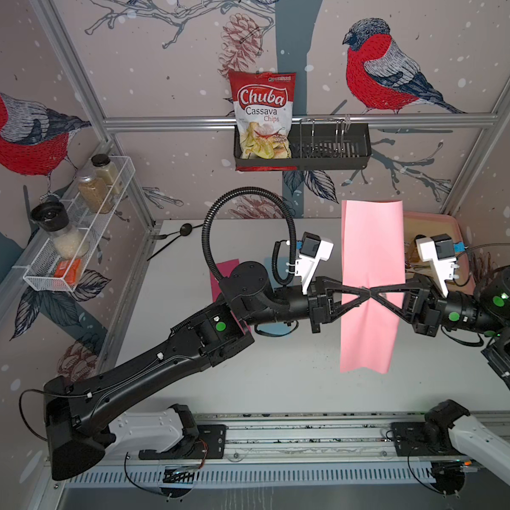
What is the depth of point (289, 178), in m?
1.161
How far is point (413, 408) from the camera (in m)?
0.804
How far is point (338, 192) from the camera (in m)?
1.212
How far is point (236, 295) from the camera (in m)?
0.428
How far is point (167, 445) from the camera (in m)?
0.612
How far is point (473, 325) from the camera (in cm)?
46.9
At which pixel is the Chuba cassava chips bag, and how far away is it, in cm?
(262, 103), 83.2 cm
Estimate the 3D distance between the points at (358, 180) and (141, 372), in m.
0.980
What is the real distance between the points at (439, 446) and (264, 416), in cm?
40.8
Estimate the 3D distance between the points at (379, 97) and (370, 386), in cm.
83.7
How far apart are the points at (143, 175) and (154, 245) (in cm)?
25.9
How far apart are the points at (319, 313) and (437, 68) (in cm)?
81.5
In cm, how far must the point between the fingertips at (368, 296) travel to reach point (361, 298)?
1.3
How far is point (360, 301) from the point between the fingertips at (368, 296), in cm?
1.6
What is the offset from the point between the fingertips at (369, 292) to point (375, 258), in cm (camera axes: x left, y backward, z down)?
-0.2, 2.8, -5.7
